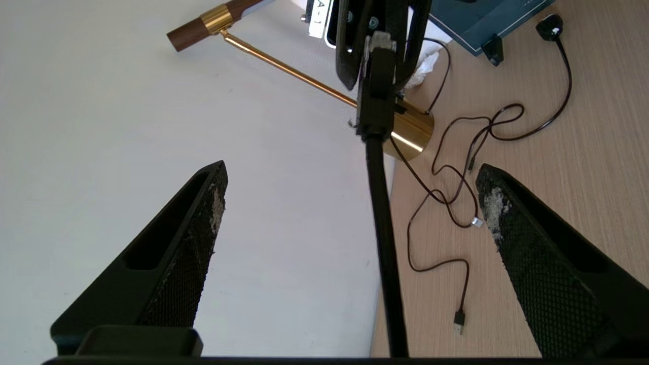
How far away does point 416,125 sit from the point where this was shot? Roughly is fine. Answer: roughly 62 cm
